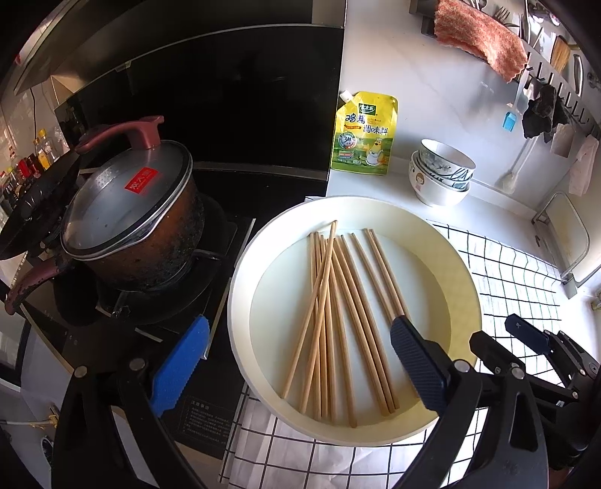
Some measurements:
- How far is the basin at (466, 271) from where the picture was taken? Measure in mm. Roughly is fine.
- 237mm
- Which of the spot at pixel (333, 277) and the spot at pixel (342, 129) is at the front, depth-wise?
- the spot at pixel (333, 277)
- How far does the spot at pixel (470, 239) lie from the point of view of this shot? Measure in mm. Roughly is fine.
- 347mm
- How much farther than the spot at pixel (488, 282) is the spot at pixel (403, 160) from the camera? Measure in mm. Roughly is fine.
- 129mm
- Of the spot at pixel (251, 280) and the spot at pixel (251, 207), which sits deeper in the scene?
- the spot at pixel (251, 207)
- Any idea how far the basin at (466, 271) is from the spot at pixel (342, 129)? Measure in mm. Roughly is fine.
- 340mm
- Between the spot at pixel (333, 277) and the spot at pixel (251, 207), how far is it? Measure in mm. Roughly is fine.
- 198mm
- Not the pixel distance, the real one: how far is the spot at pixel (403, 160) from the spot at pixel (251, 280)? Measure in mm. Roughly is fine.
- 413mm
